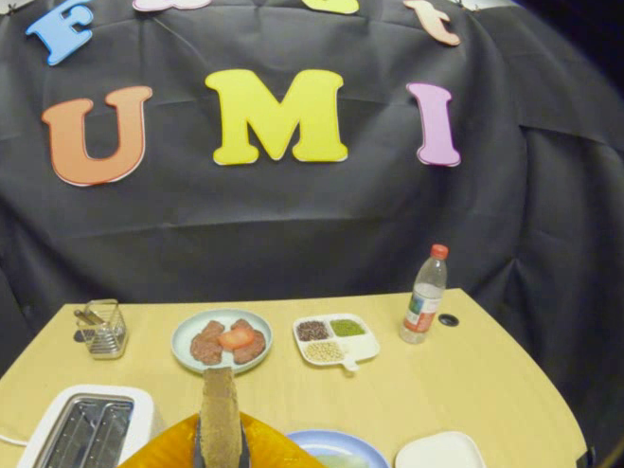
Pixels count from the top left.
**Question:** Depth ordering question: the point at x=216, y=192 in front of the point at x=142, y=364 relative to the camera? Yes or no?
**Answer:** no

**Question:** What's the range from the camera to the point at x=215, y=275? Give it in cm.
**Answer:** Roughly 81.8 cm from the viewpoint.

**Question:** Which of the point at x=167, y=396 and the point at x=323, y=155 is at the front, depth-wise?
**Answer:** The point at x=167, y=396, it seems.

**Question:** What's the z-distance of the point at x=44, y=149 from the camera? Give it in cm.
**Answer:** About 56.5 cm from the camera.

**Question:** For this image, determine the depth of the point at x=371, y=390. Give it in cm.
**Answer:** Looks like 45.7 cm.

